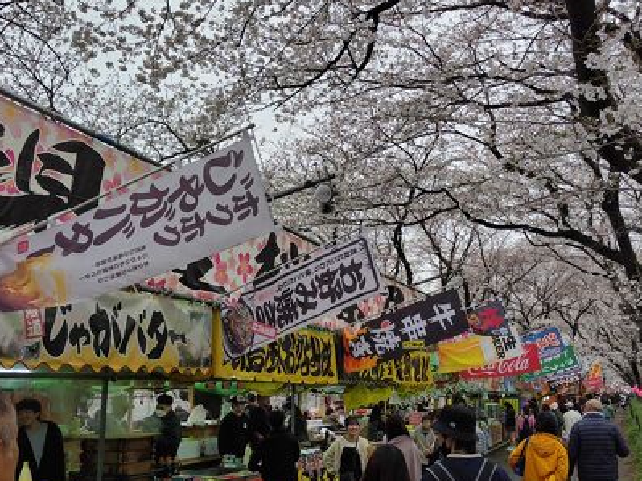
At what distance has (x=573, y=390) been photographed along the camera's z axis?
47873 mm

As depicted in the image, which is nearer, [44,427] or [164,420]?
[44,427]

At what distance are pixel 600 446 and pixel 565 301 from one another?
34799 millimetres

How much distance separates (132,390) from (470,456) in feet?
26.2

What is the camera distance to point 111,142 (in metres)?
7.29

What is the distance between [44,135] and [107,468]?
4.19 metres

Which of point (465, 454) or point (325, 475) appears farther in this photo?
point (325, 475)

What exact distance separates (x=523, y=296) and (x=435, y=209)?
23247mm

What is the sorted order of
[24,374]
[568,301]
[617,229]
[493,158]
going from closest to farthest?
[24,374], [617,229], [493,158], [568,301]

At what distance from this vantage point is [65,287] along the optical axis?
16.7 ft

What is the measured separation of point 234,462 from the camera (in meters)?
12.0

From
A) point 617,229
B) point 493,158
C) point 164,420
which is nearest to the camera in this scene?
point 164,420

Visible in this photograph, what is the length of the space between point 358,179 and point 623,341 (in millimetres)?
35432

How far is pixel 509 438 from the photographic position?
29712 mm

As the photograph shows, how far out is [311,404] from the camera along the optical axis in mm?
23359

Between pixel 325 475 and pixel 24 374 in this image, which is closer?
pixel 24 374

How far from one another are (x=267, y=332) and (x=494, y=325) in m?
7.00

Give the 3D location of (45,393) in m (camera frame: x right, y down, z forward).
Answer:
(-3.84, 2.15, 10.06)

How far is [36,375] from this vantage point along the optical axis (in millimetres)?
7502

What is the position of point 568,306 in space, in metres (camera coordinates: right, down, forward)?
(13.93, 3.71, 39.08)

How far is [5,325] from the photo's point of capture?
5665 mm

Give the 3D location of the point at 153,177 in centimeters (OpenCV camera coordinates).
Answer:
(-123, -46, 533)

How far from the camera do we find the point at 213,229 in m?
5.18
